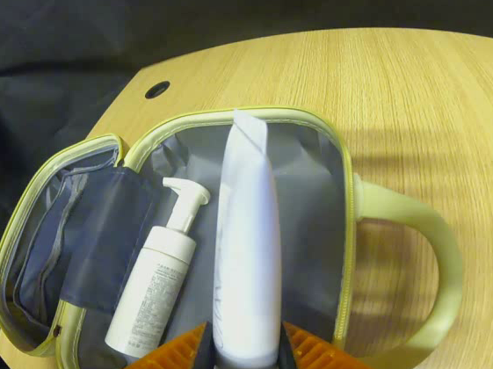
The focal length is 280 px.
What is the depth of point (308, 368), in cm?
9.3
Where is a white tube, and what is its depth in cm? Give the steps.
Pixel: (247, 249)
Edges: (215, 247), (279, 247)
Span in pixels = 279 - 215 = 64 px
Real span ≈ 2.7 cm
Distance = focal length · real span / span in pixels = 280 · 2.7 / 64 = 11.8 cm
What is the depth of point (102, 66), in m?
0.49
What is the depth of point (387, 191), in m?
0.17
